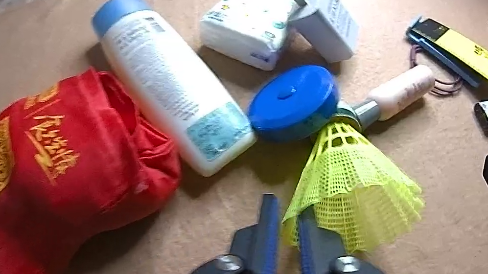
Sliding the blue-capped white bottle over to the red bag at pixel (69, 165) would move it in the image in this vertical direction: down.
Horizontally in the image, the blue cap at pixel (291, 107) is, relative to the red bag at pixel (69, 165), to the right.
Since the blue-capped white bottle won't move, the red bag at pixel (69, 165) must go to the right in the image to meet it.
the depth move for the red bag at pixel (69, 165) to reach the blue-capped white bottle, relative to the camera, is farther
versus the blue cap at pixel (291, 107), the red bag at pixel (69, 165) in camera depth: closer
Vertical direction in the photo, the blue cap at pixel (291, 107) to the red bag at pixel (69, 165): down.
